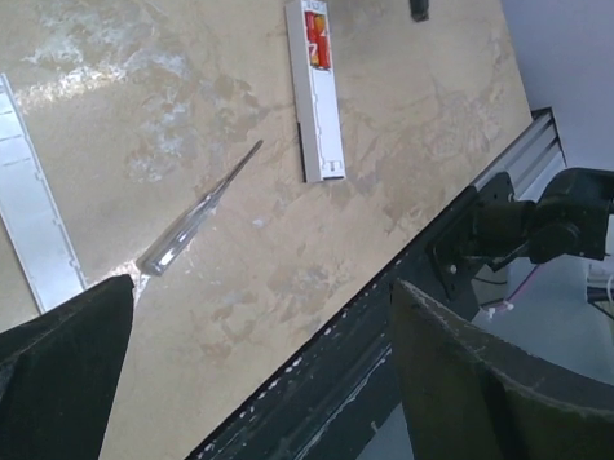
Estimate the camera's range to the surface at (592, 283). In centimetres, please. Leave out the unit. 81.9
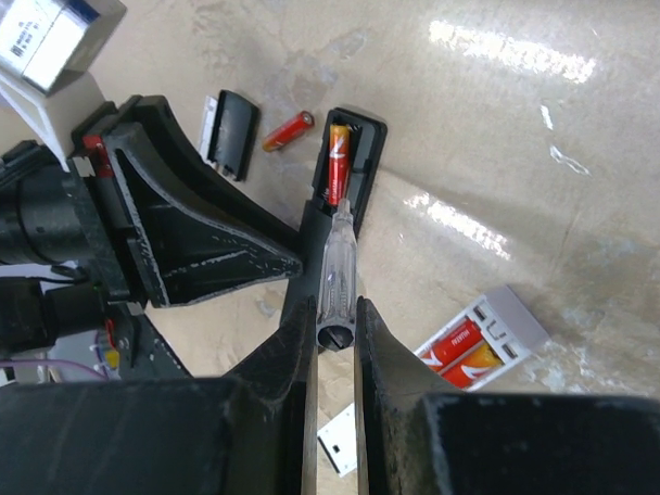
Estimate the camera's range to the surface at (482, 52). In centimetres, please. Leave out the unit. 17.9
